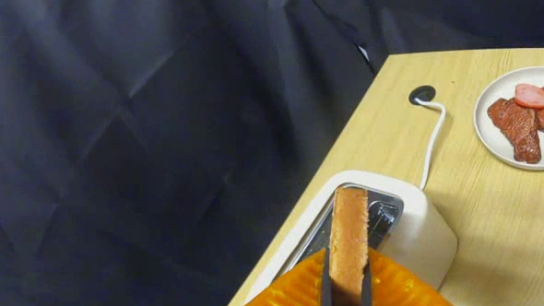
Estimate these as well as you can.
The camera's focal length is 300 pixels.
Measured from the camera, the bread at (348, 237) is 128 mm away.
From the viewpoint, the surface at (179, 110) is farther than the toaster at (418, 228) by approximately 567 mm.
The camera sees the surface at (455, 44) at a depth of 646 mm.
